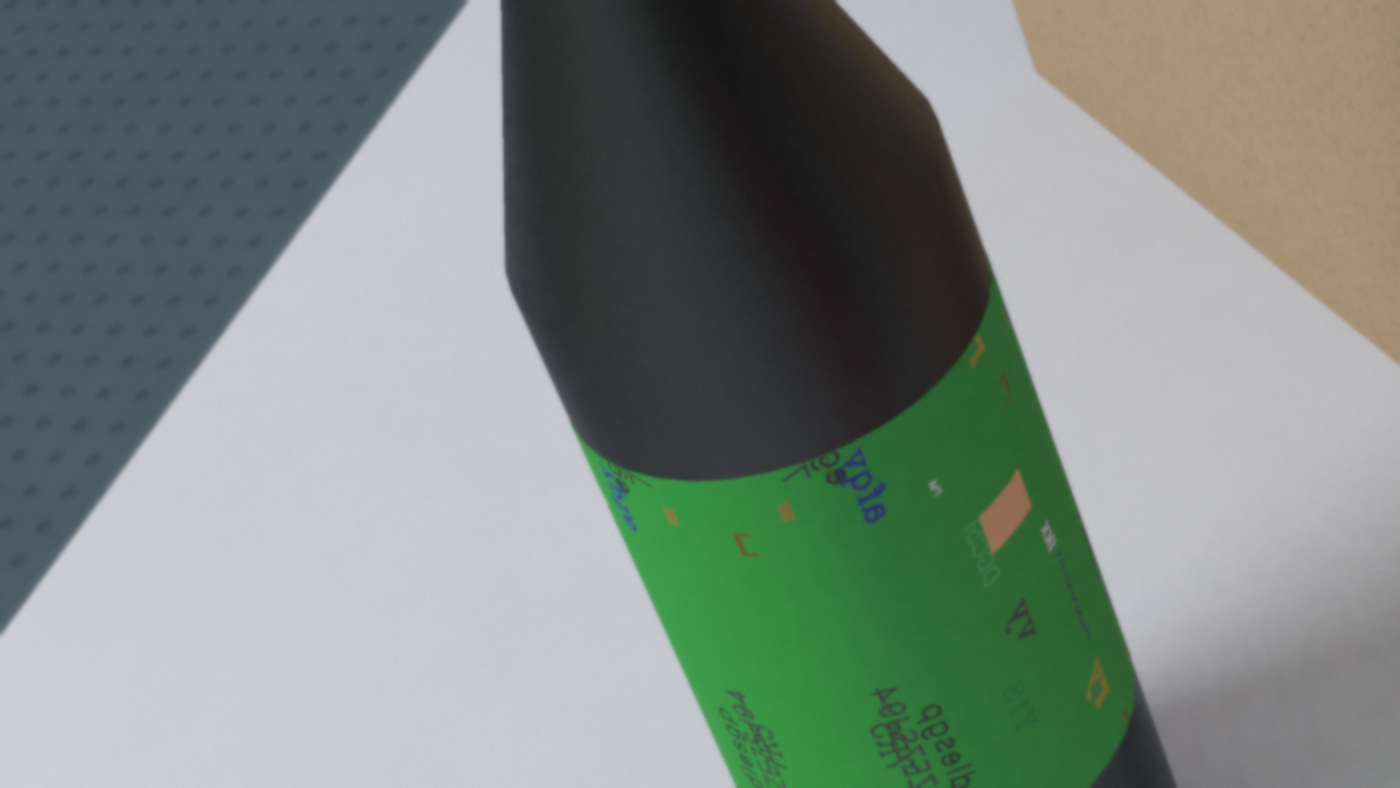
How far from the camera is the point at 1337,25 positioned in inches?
23.06

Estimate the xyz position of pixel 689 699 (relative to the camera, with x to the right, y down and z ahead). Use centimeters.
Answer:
(-0.2, 5.1, 63.4)

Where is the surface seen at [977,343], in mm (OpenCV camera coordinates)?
(36, -7, 492)

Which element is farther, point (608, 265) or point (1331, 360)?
point (1331, 360)

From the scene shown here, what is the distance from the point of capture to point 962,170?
0.73 m

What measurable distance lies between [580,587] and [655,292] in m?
0.20

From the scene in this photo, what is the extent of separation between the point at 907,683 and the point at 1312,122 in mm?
156

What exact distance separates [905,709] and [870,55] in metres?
0.09

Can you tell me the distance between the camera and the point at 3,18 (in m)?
2.60

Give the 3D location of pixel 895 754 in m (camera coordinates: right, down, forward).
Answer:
(0.026, 0.049, 0.514)

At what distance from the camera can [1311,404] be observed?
0.64 m

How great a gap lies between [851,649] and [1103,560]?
134 mm

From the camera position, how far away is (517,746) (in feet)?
2.10

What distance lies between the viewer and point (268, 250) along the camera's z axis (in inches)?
89.03

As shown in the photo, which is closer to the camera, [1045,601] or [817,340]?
[817,340]

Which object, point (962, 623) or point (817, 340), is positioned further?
point (962, 623)

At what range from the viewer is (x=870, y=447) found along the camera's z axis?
48.4cm

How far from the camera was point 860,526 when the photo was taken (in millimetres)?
490

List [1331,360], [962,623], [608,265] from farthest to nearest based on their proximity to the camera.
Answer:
[1331,360] > [962,623] > [608,265]

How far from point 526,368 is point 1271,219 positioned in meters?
0.15

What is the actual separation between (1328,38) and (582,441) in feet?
0.52

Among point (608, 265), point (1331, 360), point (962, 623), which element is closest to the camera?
point (608, 265)

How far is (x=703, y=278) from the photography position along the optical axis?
1.535ft
